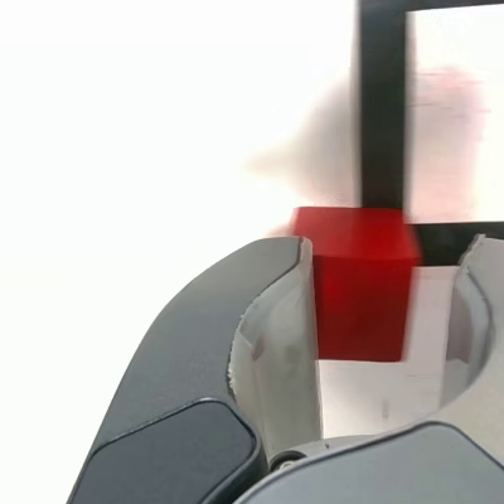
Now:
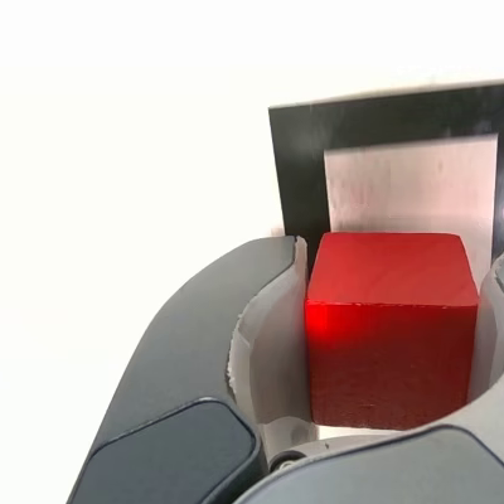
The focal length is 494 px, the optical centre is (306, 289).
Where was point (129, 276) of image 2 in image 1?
[160, 164]
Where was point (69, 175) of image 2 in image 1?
[94, 33]
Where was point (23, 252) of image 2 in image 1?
[35, 132]
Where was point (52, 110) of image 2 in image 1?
out of view
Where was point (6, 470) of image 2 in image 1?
[13, 392]
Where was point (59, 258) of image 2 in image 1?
[79, 141]
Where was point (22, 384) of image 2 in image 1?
[31, 294]
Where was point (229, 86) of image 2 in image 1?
out of view
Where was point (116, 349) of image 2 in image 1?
[141, 253]
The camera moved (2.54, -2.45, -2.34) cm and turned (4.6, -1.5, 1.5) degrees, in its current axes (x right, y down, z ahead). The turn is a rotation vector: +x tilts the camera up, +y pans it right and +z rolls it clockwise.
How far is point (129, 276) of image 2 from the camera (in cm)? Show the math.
In image 1: (160, 164)
Lens distortion: small
Corrected for the turn = (160, 164) rotated by (-4.6, 1.5, -1.5) degrees = (174, 210)
Parallax in y = 210 - 276 = -66 px
Pixels from centre = 210 - 289 = -79 px
Depth = (focal length · move down - pixels from centre · move ahead) / parallax = (494 · (-2.45) - (-79) · (-2.34)) / (-66) = (-1210.3 - 184.86) / (-66) = -1395.16 / (-66) = 21.1 cm
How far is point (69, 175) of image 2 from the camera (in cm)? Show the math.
In image 1: (94, 33)
Lens distortion: small
Corrected for the turn = (94, 33) rotated by (-4.6, 1.5, -1.5) degrees = (111, 89)
Parallax in y = 89 - 175 = -86 px
Pixels from centre = 89 - 289 = -200 px
Depth = (focal length · move down - pixels from centre · move ahead) / parallax = (494 · (-2.45) - (-200) · (-2.34)) / (-86) = (-1210.3 - 468) / (-86) = -1678.3 / (-86) = 19.5 cm
